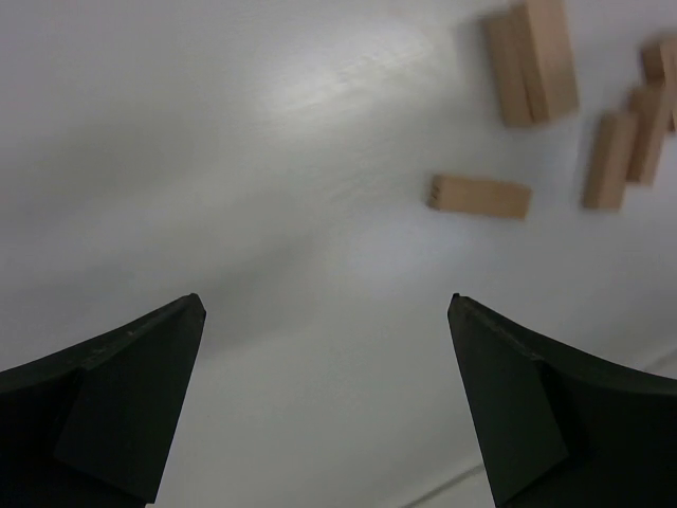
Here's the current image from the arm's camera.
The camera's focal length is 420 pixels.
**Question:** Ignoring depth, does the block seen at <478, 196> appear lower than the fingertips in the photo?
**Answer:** No

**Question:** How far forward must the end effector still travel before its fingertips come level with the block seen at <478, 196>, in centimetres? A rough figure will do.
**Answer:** Around 14 cm

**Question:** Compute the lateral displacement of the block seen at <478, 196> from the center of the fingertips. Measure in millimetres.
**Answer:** 105 mm to the right

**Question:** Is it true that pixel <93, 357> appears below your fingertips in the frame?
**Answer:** Yes

